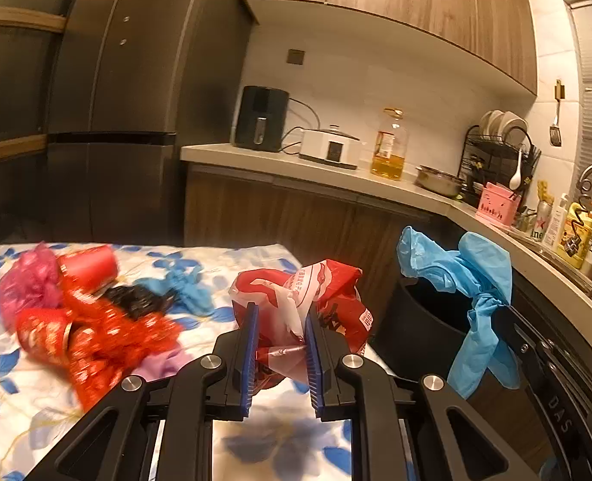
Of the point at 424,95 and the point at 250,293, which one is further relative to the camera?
the point at 424,95

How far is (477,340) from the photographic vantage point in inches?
5.21

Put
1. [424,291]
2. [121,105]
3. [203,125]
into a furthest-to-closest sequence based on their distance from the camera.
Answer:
[203,125] > [121,105] > [424,291]

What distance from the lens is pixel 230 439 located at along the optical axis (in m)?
0.176

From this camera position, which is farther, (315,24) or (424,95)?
(424,95)

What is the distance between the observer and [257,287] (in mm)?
128

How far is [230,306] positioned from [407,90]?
57.04 inches

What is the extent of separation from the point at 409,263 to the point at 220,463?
0.221 meters

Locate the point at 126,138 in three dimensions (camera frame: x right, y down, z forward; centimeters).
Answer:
(-57.0, -35.3, 71.8)

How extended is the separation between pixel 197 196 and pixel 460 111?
1492mm

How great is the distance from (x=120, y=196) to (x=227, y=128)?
2.255 ft

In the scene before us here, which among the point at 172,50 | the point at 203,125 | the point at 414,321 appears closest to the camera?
the point at 414,321

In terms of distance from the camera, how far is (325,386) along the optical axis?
0.228ft

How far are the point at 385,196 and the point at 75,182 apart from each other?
1202 mm

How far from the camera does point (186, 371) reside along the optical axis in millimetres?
69

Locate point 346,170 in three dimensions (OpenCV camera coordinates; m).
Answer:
(0.196, -0.270, 0.987)

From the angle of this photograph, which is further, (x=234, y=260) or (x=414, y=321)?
(x=234, y=260)

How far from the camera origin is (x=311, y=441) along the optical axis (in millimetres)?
192

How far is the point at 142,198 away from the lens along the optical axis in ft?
2.615

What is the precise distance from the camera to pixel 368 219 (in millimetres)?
917

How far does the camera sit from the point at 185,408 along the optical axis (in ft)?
0.176

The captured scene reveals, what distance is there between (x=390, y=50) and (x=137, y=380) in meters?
1.640

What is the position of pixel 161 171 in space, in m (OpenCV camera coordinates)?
(-0.432, -0.227, 0.763)
